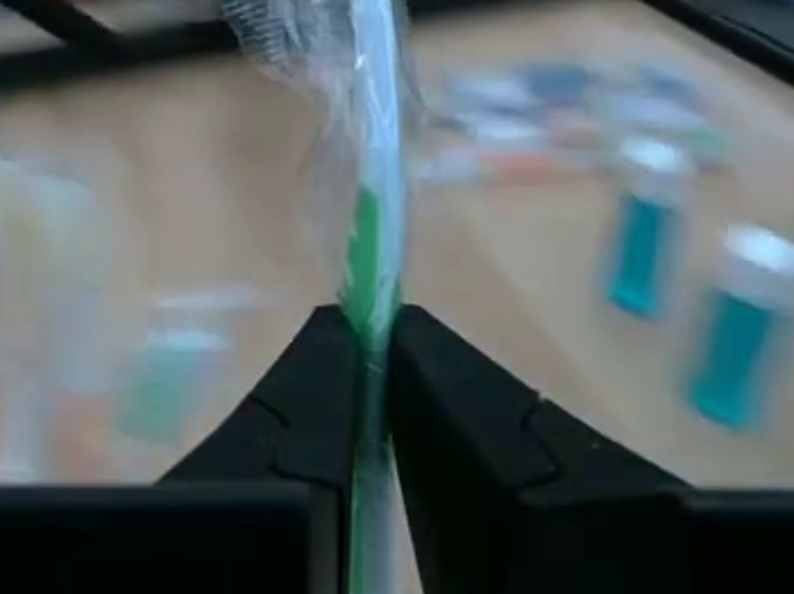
Tell me the distance from the viewpoint to the white cap at <770, 264>. (Unit: m) No need to be exact.
0.27
Would you mind estimating how wide the small blue bottle at <659, 164> is in m? No need to be exact.
0.03
